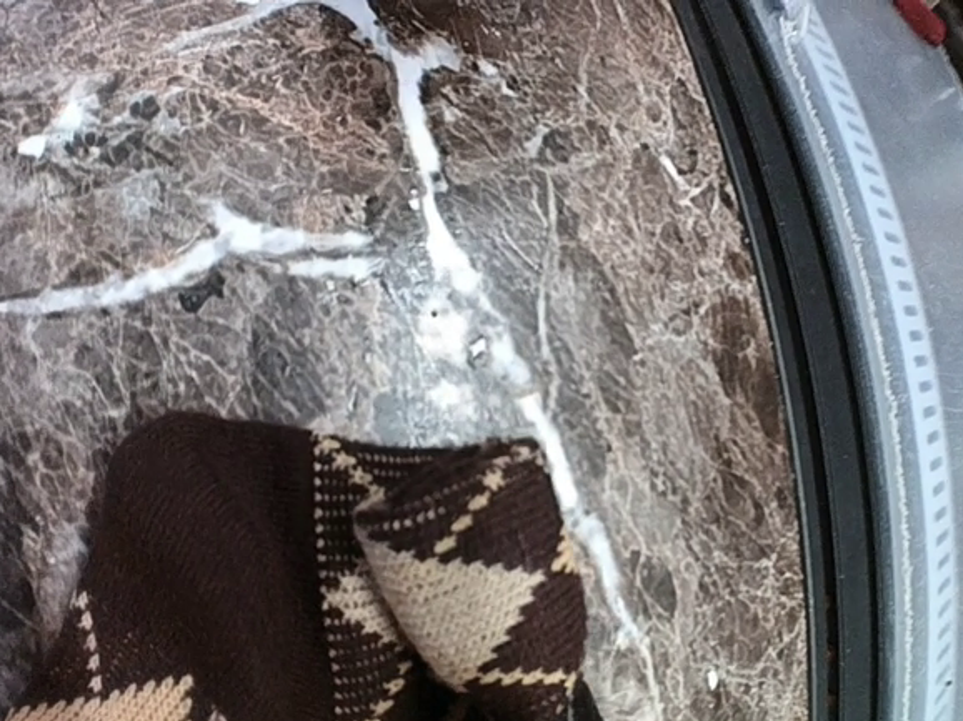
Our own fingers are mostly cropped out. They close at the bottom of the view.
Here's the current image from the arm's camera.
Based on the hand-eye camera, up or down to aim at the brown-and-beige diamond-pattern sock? up
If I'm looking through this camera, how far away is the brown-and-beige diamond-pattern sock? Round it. 0.08 m
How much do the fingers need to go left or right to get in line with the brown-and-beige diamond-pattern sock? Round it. left by 0.03 m
